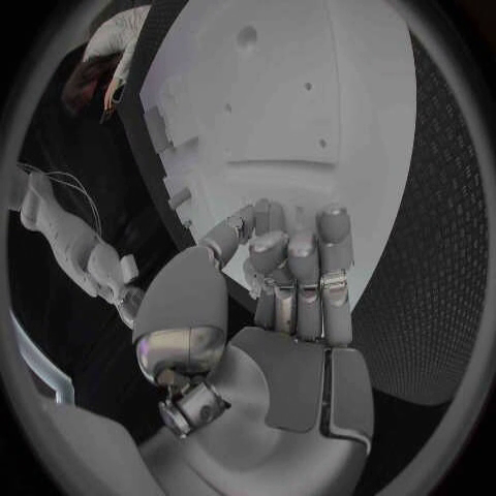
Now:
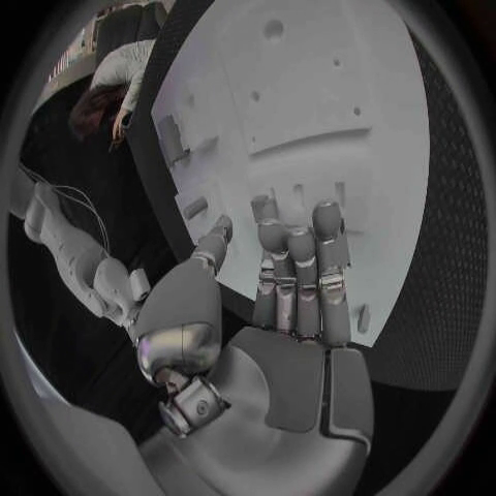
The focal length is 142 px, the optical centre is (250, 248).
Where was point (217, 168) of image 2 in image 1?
[199, 165]
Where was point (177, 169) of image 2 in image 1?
[165, 155]
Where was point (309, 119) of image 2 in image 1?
[279, 142]
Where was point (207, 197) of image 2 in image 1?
[190, 189]
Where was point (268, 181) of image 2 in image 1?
[241, 189]
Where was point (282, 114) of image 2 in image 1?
[254, 131]
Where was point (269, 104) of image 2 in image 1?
[243, 119]
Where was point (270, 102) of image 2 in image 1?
[244, 117]
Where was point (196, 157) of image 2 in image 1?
[181, 149]
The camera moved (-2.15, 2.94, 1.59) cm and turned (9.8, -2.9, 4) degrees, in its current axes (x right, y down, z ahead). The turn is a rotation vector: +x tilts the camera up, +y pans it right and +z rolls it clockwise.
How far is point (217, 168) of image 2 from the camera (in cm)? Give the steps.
In image 1: (199, 165)
Lens distortion: too large to triangulate
Estimated depth ~ 17.6 cm
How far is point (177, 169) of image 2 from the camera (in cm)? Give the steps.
In image 1: (165, 155)
Lens distortion: too large to triangulate
Estimated depth ~ 23.9 cm
